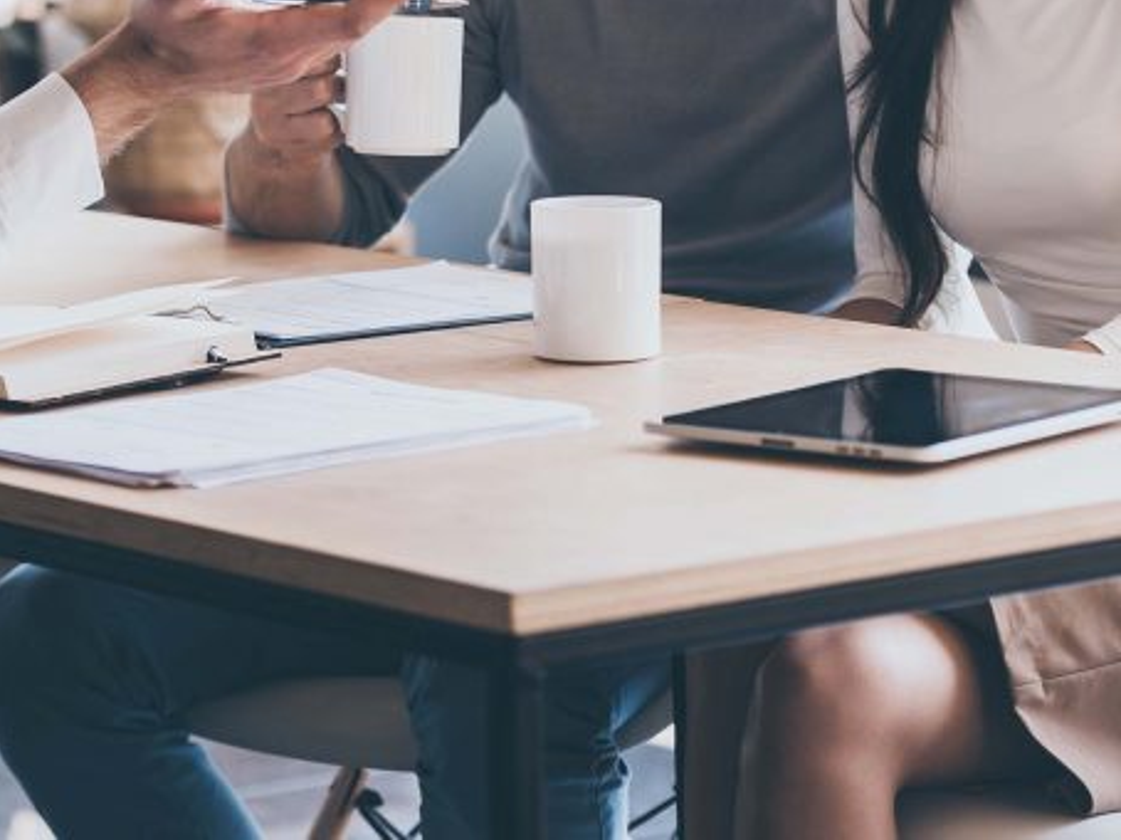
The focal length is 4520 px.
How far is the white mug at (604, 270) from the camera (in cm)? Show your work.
Edge pixels: (595, 196), (595, 365)
Real span ≈ 11.0 cm
Apparent span = 365 - 196 = 169 px
Depth = focal length * real span / apparent span = 4520 * 11.0 / 169 = 294.2 cm
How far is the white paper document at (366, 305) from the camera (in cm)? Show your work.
Edge pixels: (217, 319), (530, 286)
Real span ≈ 23.3 cm
Apparent span = sqrt((530 - 217)^2 + (319 - 286)^2) = 315 px
Depth = focal length * real span / apparent span = 4520 * 23.3 / 315 = 334.3 cm
